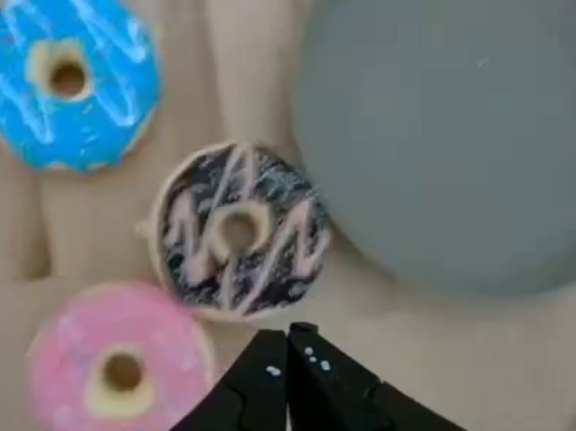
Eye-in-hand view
Question: Nudging the pink donut at 119,352 sideways with fingers on its right side in the camera's view: away from the gripper or toward the gripper?
Answer: Away from the gripper

Question: If the photo is cropped starting at the lower edge, would the pink donut at 119,352 be removed before the blue donut at 66,130?
Answer: Yes

